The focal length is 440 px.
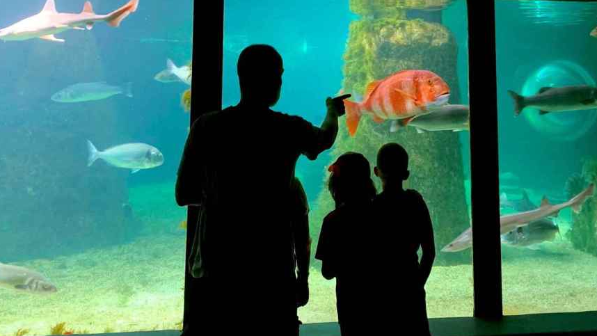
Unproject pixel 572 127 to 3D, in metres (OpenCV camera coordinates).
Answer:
(15.92, -2.34, 25.00)

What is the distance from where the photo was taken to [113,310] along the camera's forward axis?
6.24m

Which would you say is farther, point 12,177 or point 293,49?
point 293,49

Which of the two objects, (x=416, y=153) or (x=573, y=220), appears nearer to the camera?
(x=416, y=153)

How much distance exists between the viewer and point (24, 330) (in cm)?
455

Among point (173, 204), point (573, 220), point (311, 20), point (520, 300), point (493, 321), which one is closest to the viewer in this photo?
point (493, 321)

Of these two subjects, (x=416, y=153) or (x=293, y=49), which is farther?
(x=293, y=49)

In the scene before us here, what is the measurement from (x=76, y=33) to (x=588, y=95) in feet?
72.6

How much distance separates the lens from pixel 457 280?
6473 millimetres

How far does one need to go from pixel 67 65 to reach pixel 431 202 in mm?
15956

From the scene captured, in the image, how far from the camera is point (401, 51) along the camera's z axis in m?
8.75

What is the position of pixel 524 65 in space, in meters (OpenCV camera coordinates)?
(19.52, -8.83, 37.44)

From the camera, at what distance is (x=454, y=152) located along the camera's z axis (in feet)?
27.7

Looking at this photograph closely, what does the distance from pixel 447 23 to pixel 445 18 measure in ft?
8.25

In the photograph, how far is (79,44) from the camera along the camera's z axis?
18.1 meters

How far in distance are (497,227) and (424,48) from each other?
614cm

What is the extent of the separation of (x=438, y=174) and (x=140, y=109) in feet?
221

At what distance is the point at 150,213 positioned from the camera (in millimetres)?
22092

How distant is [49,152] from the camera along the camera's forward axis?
13.9 m

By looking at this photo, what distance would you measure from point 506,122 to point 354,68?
45.5 metres

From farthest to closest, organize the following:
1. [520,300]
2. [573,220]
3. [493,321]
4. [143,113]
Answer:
[143,113], [573,220], [520,300], [493,321]

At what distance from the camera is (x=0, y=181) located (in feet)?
42.9

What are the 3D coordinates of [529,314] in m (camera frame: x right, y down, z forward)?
(1.73, 1.10, 3.21)
